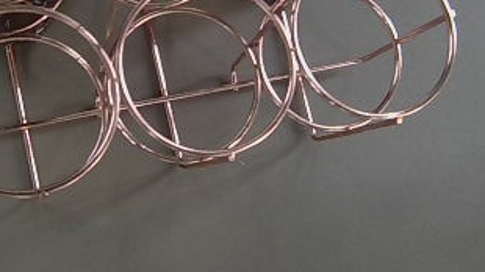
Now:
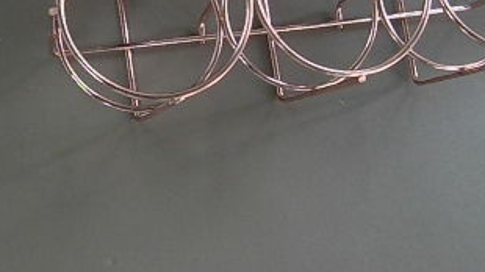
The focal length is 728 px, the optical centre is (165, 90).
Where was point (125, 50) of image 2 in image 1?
[23, 130]
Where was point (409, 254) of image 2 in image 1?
out of view
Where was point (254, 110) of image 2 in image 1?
[155, 178]
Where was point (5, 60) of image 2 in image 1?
out of view
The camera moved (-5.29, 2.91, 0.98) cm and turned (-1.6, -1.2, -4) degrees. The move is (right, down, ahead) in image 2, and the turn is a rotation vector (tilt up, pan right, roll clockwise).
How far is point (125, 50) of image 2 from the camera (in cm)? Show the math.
Match in image 1: (23, 130)
Lens distortion: small
Corrected for the turn = (23, 130) rotated by (1.6, 1.2, 4) degrees = (37, 100)
Parallax in x = 37 − 125 = -88 px
Pixels from centre = 37 − 165 = -128 px
Depth = (focal length × move right − pixels from centre × move ahead) ÷ parallax = (728 × (-5.29) − (-128) × 0.98) ÷ (-88) = (-3851.12 − (-125.44)) ÷ (-88) = -3725.68 ÷ (-88) = 42.3 cm
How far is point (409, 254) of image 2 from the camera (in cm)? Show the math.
Match in image 1: out of view, so can't triangulate
Depth by eye ≈ 43.8 cm
